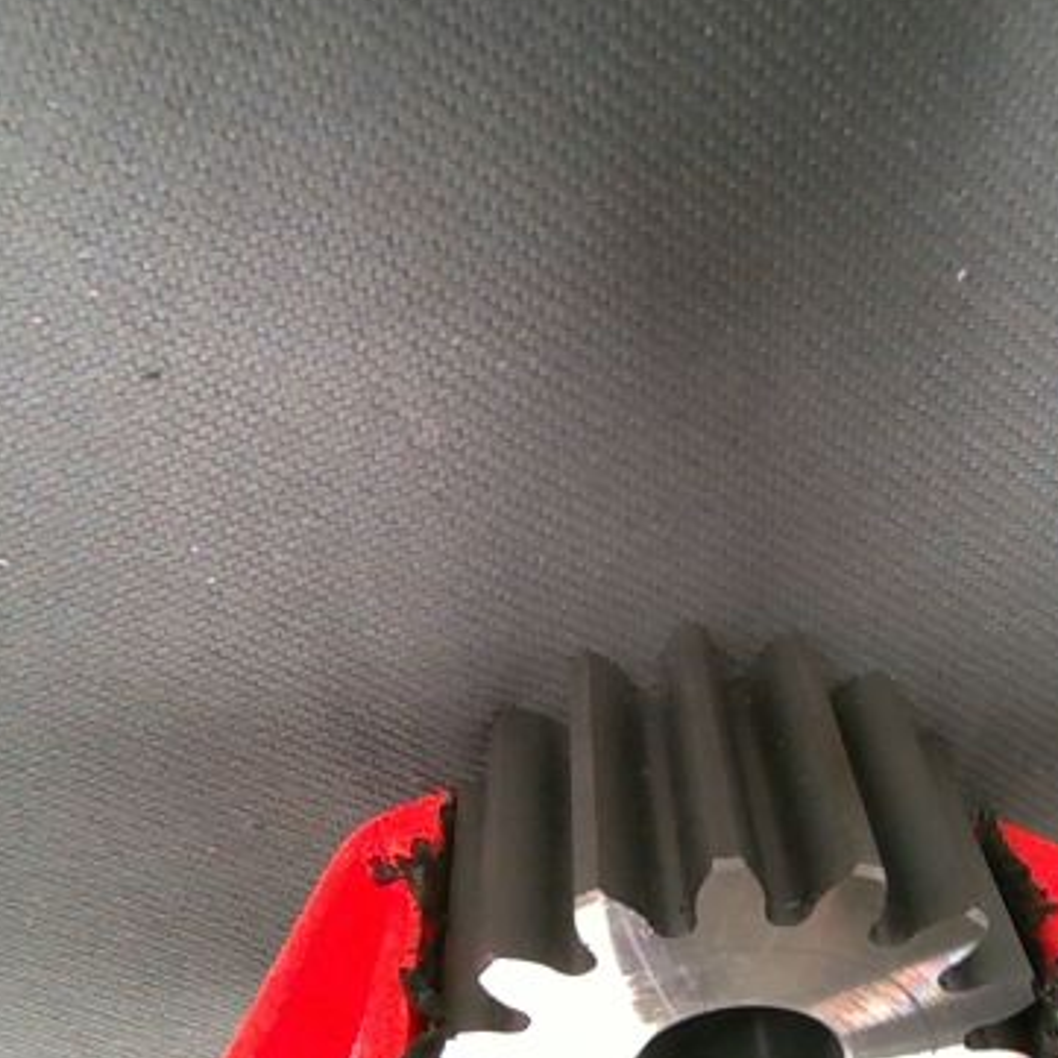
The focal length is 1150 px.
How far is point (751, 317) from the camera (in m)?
0.077
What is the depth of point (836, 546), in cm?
8.7
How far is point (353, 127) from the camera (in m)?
0.069
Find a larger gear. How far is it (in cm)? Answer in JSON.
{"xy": [772, 986], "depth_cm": 7.4}
